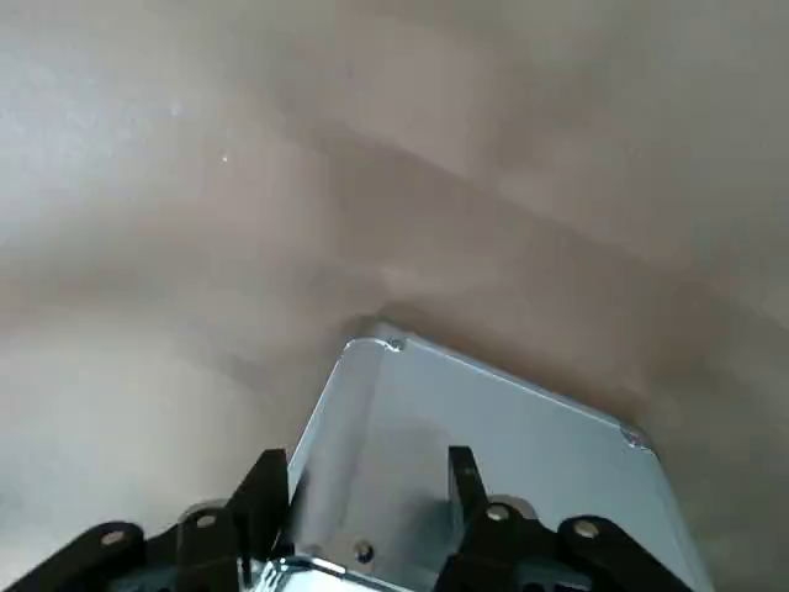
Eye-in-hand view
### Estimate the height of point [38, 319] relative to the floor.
0.0 inches.

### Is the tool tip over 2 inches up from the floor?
Yes.

